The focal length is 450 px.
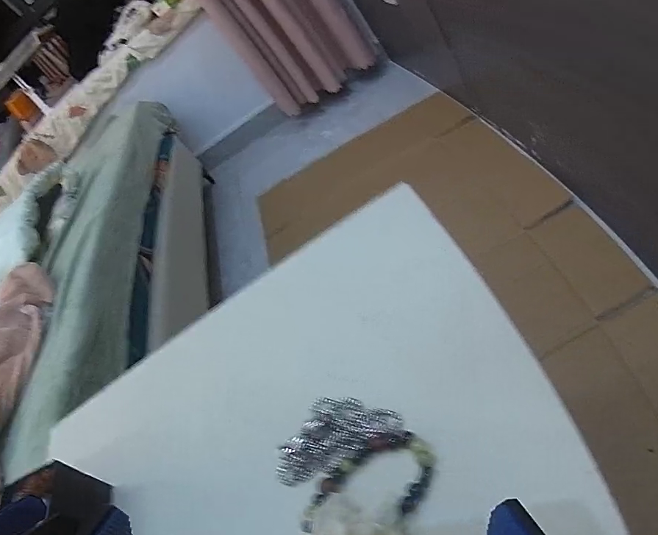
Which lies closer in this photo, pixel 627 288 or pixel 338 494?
pixel 338 494

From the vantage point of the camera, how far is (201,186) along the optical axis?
156.5cm

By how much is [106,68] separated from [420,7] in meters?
1.172

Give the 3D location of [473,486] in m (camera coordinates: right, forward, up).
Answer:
(0.067, 0.181, -0.096)

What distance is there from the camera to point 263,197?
1.460 m

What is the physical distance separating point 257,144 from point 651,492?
1704 millimetres

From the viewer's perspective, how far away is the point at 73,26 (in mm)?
1568

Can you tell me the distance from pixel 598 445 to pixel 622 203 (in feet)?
1.320

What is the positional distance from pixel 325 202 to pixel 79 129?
1.098m

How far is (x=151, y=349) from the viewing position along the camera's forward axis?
2.404 ft

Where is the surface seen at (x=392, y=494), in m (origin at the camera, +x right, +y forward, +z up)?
(0.032, 0.199, -0.109)

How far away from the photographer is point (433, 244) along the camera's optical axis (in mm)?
291

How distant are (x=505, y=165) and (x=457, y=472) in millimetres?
935

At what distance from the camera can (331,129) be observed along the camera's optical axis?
154.1 cm

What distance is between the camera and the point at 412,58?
55.00 inches

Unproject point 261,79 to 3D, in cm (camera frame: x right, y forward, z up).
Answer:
(-23.0, 153.3, 69.1)

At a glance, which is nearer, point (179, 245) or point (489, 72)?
point (489, 72)

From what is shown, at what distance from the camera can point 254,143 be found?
181.3 centimetres

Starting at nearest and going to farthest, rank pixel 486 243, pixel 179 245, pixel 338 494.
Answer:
pixel 338 494, pixel 486 243, pixel 179 245

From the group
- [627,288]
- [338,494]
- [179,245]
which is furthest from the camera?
[179,245]

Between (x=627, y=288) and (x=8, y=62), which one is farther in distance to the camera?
(x=8, y=62)

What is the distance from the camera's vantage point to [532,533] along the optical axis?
3.09 inches

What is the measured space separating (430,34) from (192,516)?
1205mm
